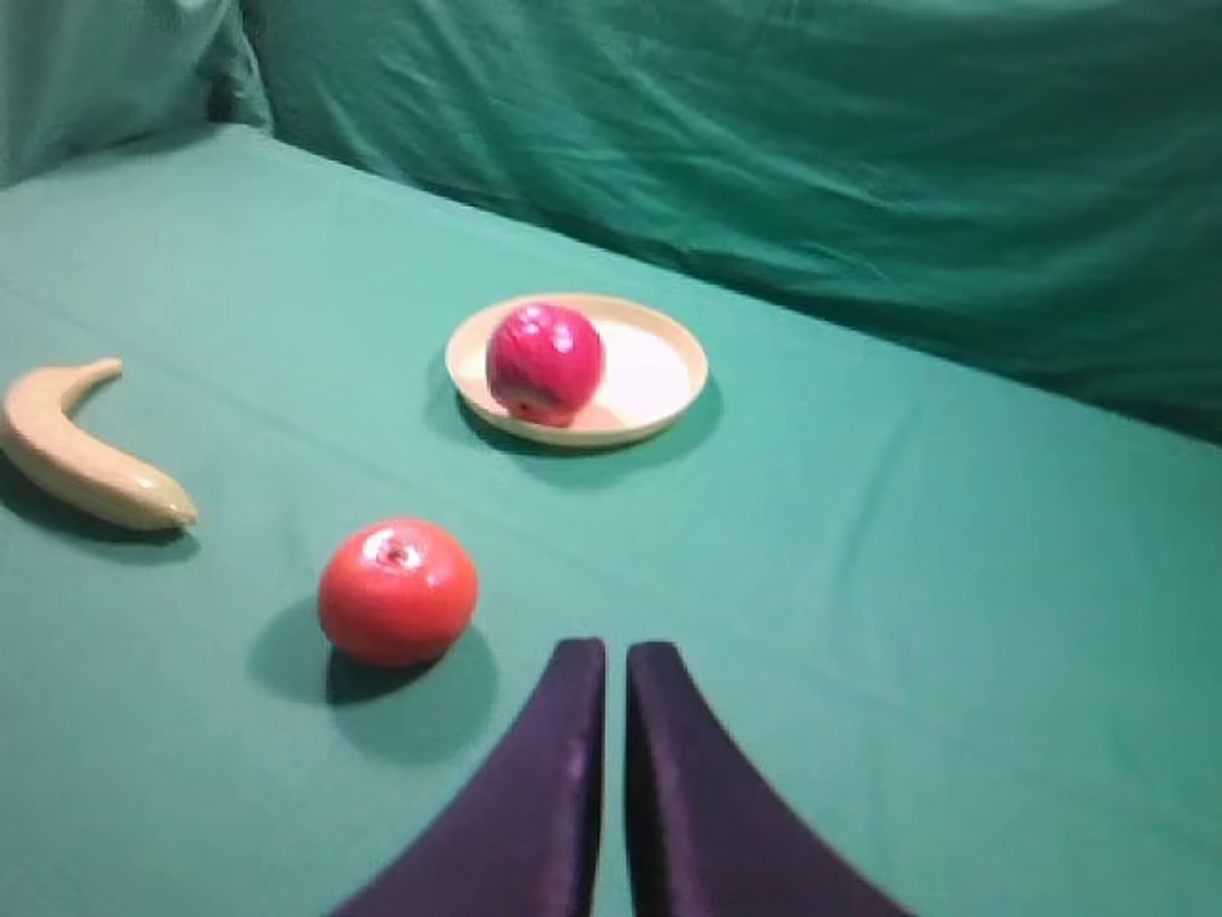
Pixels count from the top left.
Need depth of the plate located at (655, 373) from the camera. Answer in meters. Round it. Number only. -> 0.68
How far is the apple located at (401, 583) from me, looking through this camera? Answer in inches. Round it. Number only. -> 17
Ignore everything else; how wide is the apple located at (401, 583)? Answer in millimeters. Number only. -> 74
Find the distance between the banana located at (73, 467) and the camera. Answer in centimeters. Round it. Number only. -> 53
